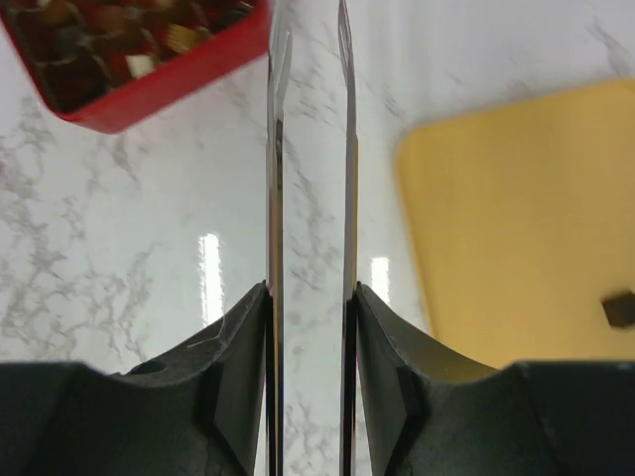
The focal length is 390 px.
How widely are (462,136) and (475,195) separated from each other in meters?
0.052

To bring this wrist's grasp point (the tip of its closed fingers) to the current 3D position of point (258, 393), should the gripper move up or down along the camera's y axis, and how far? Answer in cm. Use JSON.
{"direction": "down", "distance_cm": 2.5}

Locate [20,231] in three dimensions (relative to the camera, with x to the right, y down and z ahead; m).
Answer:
(-0.270, -0.007, 0.351)

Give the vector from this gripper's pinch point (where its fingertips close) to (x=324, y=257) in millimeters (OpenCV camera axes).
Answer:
(10, -5, 193)

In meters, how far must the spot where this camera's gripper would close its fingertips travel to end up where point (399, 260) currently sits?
0.206

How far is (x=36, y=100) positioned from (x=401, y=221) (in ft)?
1.115

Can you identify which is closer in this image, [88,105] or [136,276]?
[88,105]

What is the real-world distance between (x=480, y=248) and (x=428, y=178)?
0.077m

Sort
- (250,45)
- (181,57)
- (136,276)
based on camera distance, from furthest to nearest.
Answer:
(136,276), (250,45), (181,57)

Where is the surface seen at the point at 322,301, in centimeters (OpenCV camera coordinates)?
(0.6, 5.6, 34.6)

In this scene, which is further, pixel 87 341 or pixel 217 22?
pixel 87 341

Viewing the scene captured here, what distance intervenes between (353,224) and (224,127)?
14.0cm

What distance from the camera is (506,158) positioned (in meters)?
0.329

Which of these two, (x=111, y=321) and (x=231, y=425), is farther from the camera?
(x=111, y=321)

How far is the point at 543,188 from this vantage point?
330mm

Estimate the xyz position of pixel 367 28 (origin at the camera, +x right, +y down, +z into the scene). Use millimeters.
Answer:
(44, -178, 325)

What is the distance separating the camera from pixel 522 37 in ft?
1.055

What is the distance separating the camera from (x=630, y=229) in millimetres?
330

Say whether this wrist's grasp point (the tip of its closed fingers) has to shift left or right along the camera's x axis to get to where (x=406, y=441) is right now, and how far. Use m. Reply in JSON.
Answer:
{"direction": "right", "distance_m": 0.018}

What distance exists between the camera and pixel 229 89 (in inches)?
13.13

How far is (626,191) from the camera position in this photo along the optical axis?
0.328m

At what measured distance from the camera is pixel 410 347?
3.40 inches

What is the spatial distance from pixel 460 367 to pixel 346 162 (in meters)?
0.278

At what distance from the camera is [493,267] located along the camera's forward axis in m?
0.336

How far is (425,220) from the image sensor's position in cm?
33.4

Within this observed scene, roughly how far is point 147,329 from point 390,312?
306 millimetres

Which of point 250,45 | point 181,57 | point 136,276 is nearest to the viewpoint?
point 181,57
